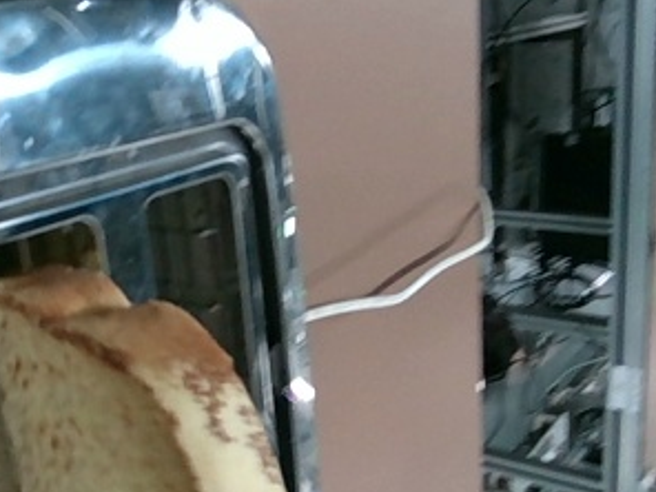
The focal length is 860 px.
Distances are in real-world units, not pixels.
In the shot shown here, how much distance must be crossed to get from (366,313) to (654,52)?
2.854 feet

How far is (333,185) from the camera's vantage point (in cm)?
61.4

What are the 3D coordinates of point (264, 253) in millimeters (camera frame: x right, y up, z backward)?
(-20, -3, -264)

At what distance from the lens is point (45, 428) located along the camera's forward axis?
0.175 metres

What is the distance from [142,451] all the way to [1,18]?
0.312 ft

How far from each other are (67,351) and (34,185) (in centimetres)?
4.3

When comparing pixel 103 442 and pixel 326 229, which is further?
pixel 326 229

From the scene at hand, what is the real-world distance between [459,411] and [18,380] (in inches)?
27.10

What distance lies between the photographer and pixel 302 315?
0.929ft

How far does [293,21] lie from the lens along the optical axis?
0.558 metres

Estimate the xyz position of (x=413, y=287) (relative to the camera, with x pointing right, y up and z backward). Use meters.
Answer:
(0.069, -0.034, -0.704)

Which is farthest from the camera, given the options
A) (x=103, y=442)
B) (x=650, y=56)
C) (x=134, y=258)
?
(x=650, y=56)

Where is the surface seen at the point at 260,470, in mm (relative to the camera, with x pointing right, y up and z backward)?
(-13, -42, -158)

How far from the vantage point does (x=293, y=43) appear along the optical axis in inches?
22.03

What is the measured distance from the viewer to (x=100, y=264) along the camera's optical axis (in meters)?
0.208

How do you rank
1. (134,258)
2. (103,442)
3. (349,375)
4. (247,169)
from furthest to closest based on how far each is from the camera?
(349,375), (247,169), (134,258), (103,442)

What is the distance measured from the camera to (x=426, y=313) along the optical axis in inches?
29.44

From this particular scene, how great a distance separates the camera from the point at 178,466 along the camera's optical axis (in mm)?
151

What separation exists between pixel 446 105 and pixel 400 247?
134 millimetres

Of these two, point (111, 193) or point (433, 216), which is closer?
point (111, 193)

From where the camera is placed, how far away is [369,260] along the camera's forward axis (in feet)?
2.179

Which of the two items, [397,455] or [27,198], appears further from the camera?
[397,455]

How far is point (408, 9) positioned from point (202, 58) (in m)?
0.474
